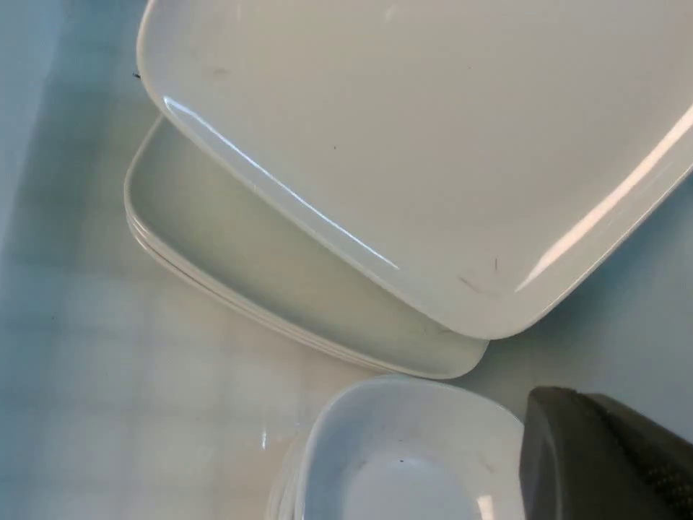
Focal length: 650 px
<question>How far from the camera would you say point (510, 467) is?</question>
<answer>It's about 32.6 centimetres away.</answer>
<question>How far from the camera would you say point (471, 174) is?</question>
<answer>It's about 32.2 centimetres away.</answer>
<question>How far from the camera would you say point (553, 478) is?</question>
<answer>It's about 8.5 centimetres away.</answer>
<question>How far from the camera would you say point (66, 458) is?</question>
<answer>It's about 33.5 centimetres away.</answer>
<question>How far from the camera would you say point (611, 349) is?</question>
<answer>It's about 37.4 centimetres away.</answer>
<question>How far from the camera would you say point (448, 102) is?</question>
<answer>It's about 31.2 centimetres away.</answer>
